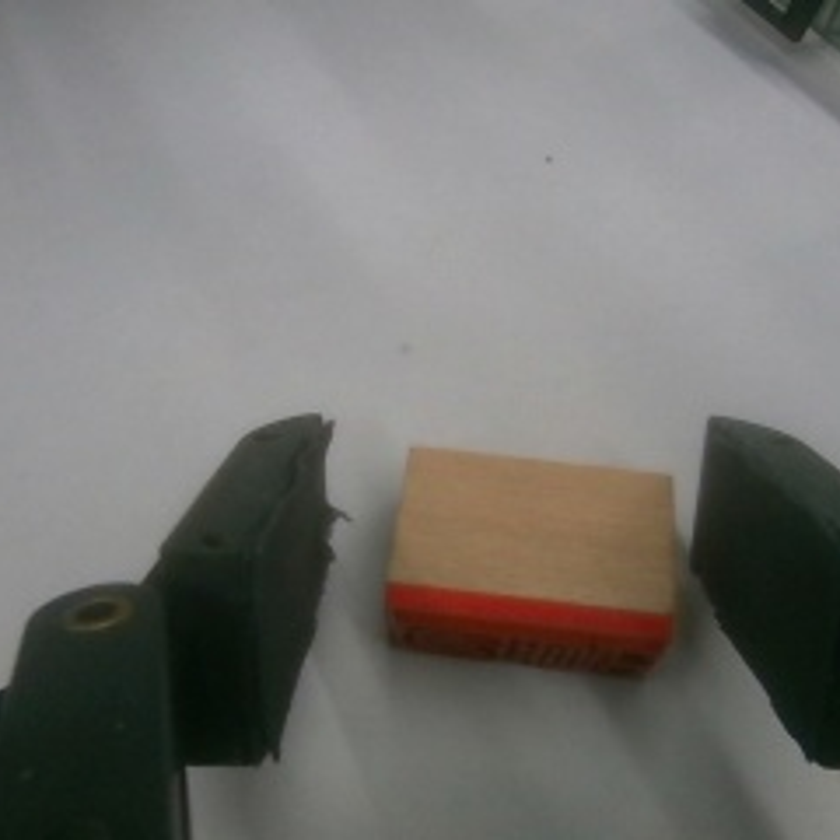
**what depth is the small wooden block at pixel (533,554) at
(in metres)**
0.085 m

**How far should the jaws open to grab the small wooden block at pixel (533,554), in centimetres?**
3.2 cm

